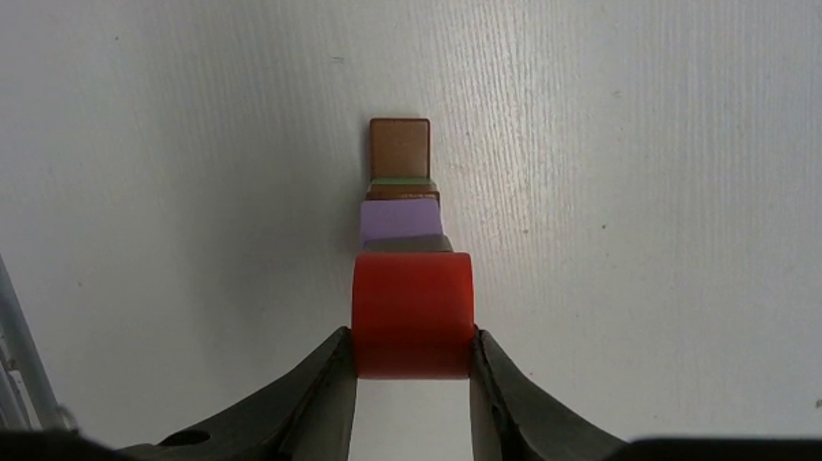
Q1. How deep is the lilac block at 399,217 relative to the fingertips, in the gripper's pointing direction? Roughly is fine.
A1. 7cm

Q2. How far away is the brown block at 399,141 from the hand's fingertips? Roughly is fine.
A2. 16cm

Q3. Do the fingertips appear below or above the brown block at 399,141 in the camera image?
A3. below

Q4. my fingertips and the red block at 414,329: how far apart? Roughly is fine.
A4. 1cm

